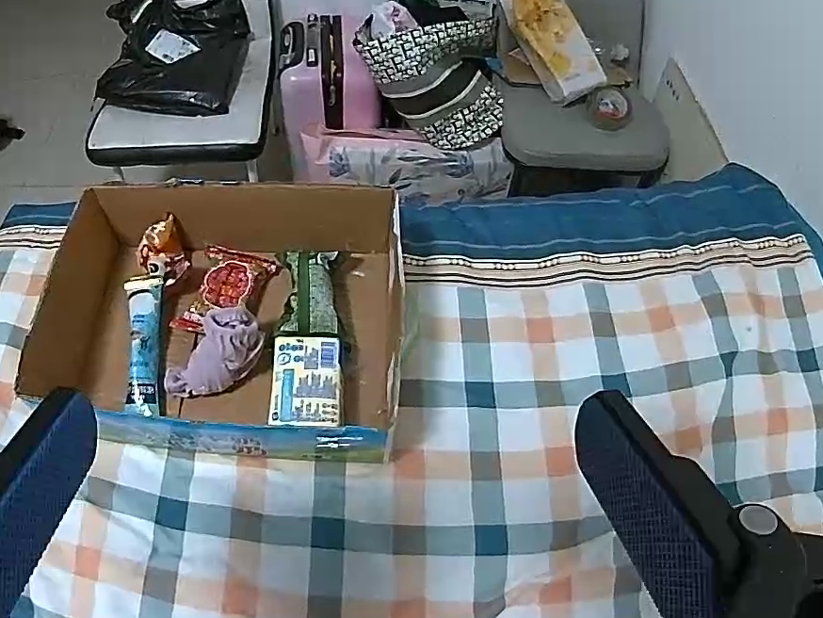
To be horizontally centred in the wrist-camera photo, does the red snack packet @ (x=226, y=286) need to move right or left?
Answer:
Right.
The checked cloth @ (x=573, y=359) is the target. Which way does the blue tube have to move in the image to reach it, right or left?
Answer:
Right.
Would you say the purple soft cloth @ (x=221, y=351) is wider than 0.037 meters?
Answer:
Yes.
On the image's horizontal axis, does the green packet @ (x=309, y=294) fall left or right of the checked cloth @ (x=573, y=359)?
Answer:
Left.
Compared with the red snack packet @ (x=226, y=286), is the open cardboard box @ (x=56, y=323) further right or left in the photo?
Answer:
Left.
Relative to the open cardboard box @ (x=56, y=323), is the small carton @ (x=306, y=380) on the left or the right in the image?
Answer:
Right.
